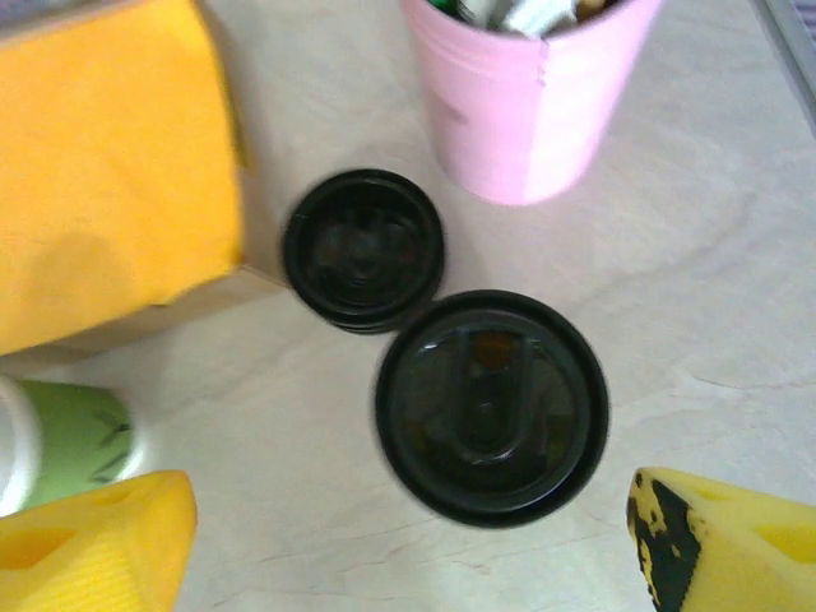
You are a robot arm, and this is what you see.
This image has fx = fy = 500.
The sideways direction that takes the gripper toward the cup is right.
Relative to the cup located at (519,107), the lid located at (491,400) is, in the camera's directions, 0.015 metres left, 0.114 metres down and 0.020 metres back.
